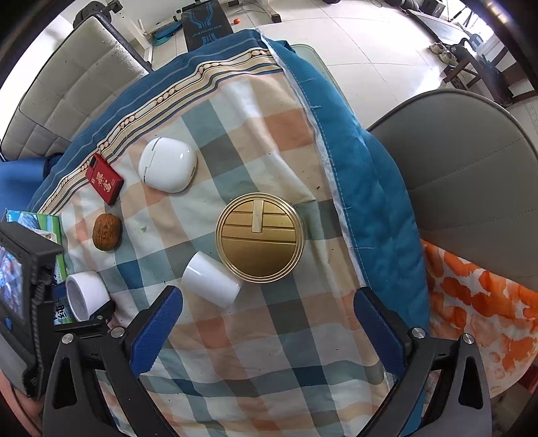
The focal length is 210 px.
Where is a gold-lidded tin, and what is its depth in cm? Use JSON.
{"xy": [260, 232], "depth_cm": 14.8}
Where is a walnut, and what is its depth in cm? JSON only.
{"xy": [107, 228], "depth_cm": 17.0}
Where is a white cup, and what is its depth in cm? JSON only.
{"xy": [206, 278], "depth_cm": 15.4}
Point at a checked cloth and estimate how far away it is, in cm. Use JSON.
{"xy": [286, 361], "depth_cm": 16.8}
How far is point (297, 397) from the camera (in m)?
0.165
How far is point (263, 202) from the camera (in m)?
0.148
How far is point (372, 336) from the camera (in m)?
0.077
